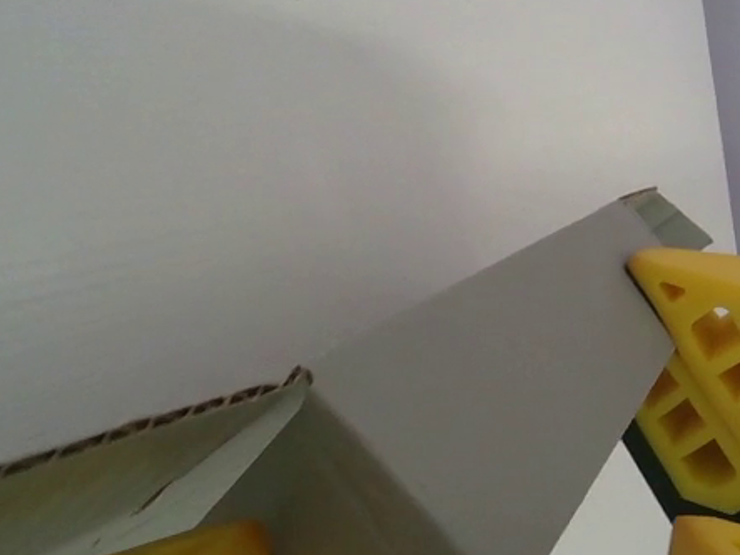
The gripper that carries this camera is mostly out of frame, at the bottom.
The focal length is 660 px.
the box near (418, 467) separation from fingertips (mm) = 17
